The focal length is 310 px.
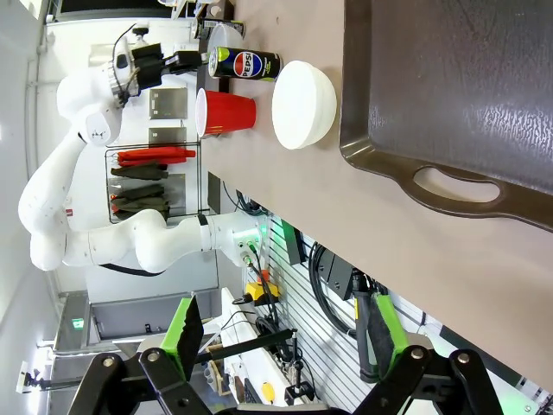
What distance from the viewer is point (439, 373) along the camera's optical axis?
0.273 feet

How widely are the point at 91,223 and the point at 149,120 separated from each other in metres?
1.536

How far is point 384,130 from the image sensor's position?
303mm

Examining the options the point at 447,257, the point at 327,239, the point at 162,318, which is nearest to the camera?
the point at 447,257

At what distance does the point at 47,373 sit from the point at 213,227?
3.086 meters

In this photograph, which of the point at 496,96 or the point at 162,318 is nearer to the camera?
the point at 496,96

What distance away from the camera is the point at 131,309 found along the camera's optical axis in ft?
13.890

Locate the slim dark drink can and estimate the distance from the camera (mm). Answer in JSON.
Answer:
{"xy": [245, 62], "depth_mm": 457}

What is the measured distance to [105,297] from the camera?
398.2 cm

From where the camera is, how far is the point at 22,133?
2543mm

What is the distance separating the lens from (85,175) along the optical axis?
3418 mm

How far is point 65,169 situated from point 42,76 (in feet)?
12.252

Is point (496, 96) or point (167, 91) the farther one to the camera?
point (167, 91)

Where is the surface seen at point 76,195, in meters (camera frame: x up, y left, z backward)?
(0.236, 2.596, -3.408)

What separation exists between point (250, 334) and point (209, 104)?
767 mm

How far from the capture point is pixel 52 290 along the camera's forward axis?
3261mm

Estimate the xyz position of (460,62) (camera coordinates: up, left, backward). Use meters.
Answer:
(0.125, -0.148, -0.209)

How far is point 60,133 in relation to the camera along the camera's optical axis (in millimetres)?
3132
